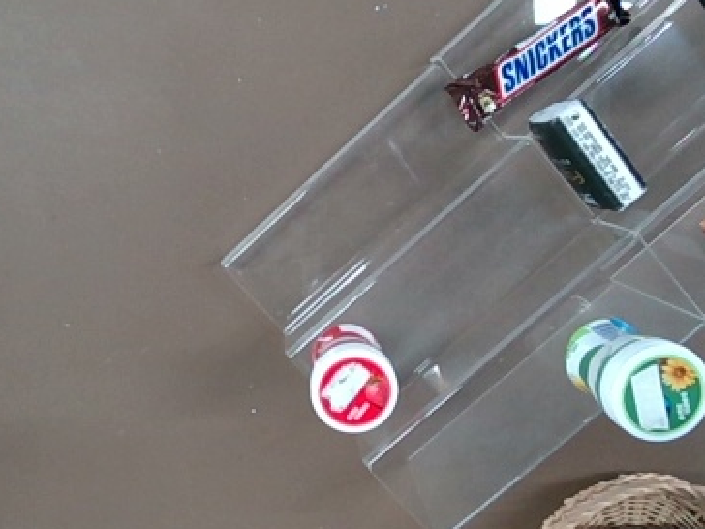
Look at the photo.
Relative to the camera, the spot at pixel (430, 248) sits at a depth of 62.9 centimeters.
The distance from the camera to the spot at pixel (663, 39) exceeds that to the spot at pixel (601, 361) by 19.2 centimeters.
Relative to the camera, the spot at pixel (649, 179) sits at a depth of 61.8 centimeters.
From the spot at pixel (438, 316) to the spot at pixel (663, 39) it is 26.9 centimeters.
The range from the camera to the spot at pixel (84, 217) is 61.1 centimeters.
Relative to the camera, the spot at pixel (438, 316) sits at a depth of 63.8 centimeters.
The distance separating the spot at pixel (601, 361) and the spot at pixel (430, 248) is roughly 23.5 centimeters.
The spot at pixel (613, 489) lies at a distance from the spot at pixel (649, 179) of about 25.0 centimeters.
